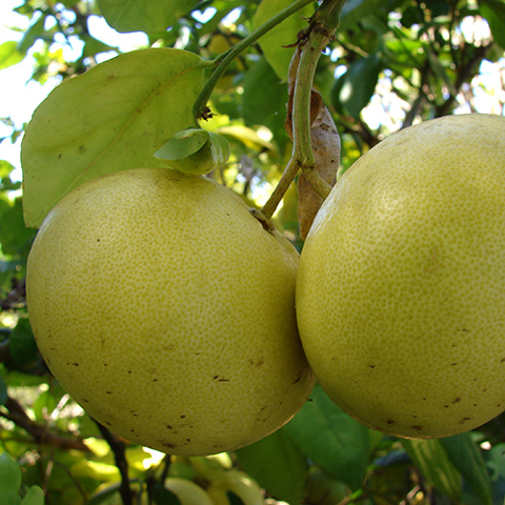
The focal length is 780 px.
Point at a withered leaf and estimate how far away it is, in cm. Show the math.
Pixel: (320, 149)
Endpoints: (299, 51), (305, 236)
Apparent size = √((305 - 299)² + (236 - 51)²) = 185 px
Physical size ≈ 8.1 cm
Depth = focal length × physical size / apparent size = 780 × 8.1 / 185 = 34.2 cm
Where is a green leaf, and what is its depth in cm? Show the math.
Pixel: (105, 122)
Endpoints: (23, 183), (198, 57)
Apparent size = √((198 - 23)² + (183 - 57)²) = 216 px
Physical size ≈ 9.4 cm
Depth = focal length × physical size / apparent size = 780 × 9.4 / 216 = 33.9 cm
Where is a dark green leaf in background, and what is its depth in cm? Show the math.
Pixel: (331, 439)
Endpoints: (304, 405), (363, 479)
Apparent size = √((363 - 304)² + (479 - 405)²) = 95 px
Physical size ≈ 4.5 cm
Depth = focal length × physical size / apparent size = 780 × 4.5 / 95 = 36.9 cm
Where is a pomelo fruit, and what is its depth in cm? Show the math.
Pixel: (169, 311)
Endpoints: (66, 196), (275, 429)
Apparent size = √((275 - 66)² + (429 - 196)²) = 313 px
Physical size ≈ 11.6 cm
Depth = focal length × physical size / apparent size = 780 × 11.6 / 313 = 28.9 cm
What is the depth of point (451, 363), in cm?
26.3
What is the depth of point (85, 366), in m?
0.288
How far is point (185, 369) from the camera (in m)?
0.282
